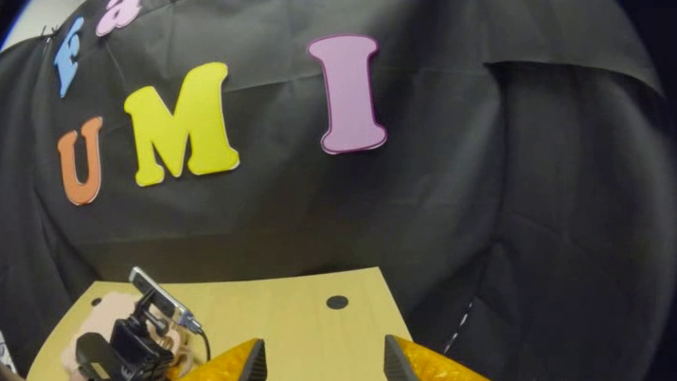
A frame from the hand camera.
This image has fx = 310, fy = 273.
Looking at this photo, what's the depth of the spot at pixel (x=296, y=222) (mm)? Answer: 864
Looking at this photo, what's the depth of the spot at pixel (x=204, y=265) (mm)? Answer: 877
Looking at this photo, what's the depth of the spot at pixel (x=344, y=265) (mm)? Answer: 921
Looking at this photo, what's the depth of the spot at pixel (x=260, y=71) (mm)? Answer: 739
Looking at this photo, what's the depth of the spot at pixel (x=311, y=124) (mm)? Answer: 779
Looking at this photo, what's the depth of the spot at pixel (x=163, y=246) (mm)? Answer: 845
